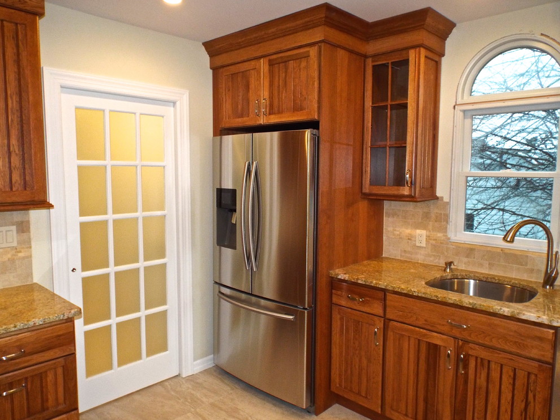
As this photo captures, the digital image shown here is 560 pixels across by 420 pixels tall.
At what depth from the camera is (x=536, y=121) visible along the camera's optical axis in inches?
97.9

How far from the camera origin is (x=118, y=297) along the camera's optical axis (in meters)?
2.85

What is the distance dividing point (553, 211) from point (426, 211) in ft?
2.42

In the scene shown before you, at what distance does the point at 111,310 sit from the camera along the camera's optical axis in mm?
2820

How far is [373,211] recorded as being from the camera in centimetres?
301

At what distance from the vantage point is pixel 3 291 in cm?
227

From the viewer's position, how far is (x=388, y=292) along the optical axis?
2.44 m

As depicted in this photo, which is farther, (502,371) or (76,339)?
(76,339)

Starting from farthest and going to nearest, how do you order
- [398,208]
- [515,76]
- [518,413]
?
[398,208] → [515,76] → [518,413]

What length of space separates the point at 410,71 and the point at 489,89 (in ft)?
1.69

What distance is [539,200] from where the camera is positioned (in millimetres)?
2505

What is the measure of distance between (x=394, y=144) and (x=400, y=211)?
550 mm

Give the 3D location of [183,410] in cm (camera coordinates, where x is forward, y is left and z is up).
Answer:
(273, 63, -130)

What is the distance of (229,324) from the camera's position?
3.06 metres

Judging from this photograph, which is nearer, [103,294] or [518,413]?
[518,413]

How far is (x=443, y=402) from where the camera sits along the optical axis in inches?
88.5

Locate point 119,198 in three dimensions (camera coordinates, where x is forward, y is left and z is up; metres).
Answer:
(2.80, 1.06, 0.07)

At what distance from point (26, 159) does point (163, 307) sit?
1.45m

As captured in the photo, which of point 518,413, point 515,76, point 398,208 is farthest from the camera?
point 398,208

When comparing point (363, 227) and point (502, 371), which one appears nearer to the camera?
point (502, 371)

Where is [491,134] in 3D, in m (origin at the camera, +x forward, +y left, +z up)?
(2.66, -1.33, 0.48)

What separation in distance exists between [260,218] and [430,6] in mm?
1594

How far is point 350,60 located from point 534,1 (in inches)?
40.9
